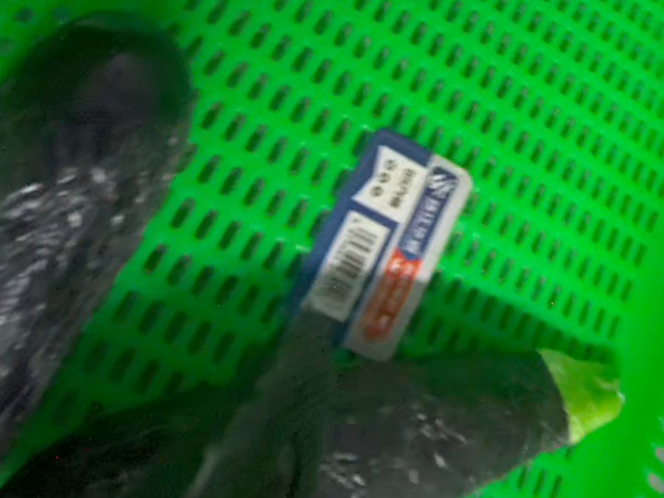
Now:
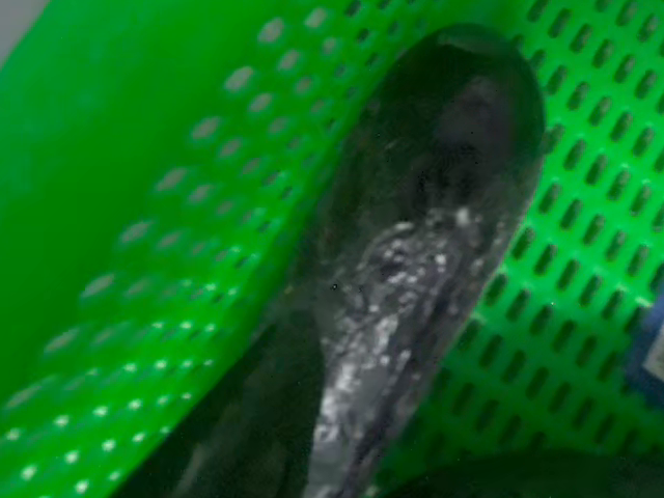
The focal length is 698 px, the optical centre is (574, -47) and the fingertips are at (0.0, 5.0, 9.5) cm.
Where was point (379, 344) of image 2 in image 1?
[8, 302]
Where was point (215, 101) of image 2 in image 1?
out of view
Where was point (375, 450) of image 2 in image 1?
[9, 408]
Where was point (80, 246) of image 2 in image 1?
out of view
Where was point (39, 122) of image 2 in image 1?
out of view
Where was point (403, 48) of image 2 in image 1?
[40, 34]
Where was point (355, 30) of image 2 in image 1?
out of view
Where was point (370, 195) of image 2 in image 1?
out of view
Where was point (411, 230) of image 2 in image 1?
[40, 191]
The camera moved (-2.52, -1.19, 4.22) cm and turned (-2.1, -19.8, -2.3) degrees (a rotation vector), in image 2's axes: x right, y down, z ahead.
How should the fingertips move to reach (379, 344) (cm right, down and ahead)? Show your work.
In image 1: (8, 302)
Lens distortion: small
Corrected for the turn = (8, 302) rotated by (2.1, 19.8, 2.3) degrees = (326, 198)
Parallax in y = 198 - 344 = -146 px
Pixels from centre = 198 - (-47) = 245 px
Depth = (focal length * move down - pixels from centre * move ahead) / parallax = (698 * (-1.19) - 245 * 4.22) / (-146) = (-830.62 - 1033.9) / (-146) = -1864.52 / (-146) = 12.8 cm
Right of the camera: about -3.5 cm
Down from the camera: about 6.8 cm
Offset = (right, down, depth) - fingertips = (-3.5, 6.8, 12.8) - (0.0, 5.0, 9.5) = (-3.5, 1.8, 3.3) cm
Would closing now pinch that exact spot? no
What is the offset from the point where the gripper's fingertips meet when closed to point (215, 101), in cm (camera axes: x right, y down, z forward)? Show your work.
In image 1: out of view, so can't triangulate
Estimated depth: about 9.8 cm
Right of the camera = (x - centre x) * depth / focal length = (215 - 574) * 9.8 / 698 = -5.0 cm
Down from the camera = (y - centre y) * depth / focal length = (101 - (-47)) * 9.8 / 698 = 2.1 cm
Offset = (right, down, depth) - fingertips = (-5.0, 2.1, 9.8) - (0.0, 5.0, 9.5) = (-5.0, -2.9, 0.3) cm
Would closing now pinch that exact spot? no
